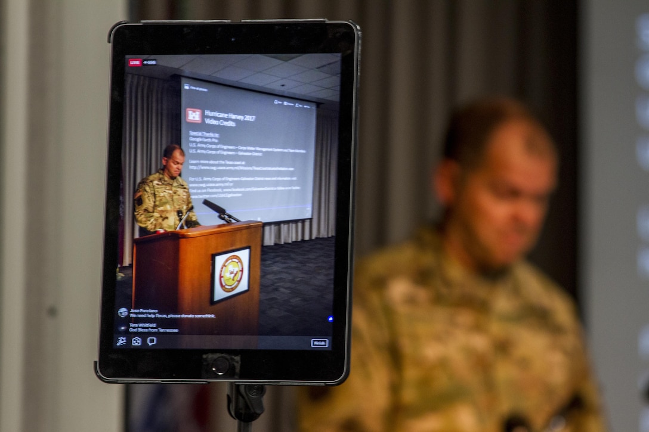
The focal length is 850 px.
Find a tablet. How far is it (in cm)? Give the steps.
Pixel: (230, 201)
Opposite edges: (215, 380), (241, 22)
Size in pixels = sqrt((241 - 215)^2 + (380 - 22)^2) = 359 px
Actual size ≈ 24.0 cm
Distance from the camera = focal length * actual size / size in pixels = 850 * 24.0 / 359 = 56.8 cm
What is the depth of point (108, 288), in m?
0.570
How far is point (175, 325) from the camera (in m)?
0.566
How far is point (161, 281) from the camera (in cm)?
56.8
